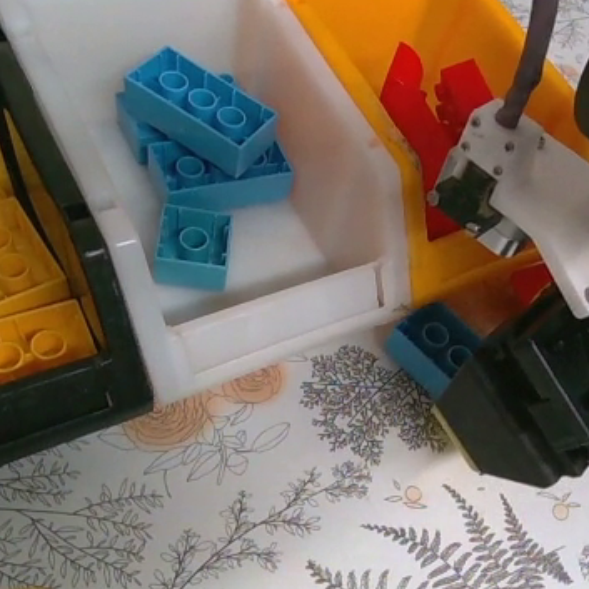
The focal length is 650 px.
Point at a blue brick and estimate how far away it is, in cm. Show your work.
Pixel: (169, 87)
Endpoints: (135, 70), (267, 149)
Apparent size = √((267 - 135)² + (149 - 70)²) = 154 px
Physical size ≈ 6.8 cm
Depth = focal length × physical size / apparent size = 650 × 6.8 / 154 = 28.7 cm
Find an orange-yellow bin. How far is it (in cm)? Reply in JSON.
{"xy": [357, 17], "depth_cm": 35.6}
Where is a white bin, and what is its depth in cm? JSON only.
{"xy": [317, 259], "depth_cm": 33.3}
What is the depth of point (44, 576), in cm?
23.9
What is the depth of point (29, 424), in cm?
22.8
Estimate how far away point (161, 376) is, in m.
0.246
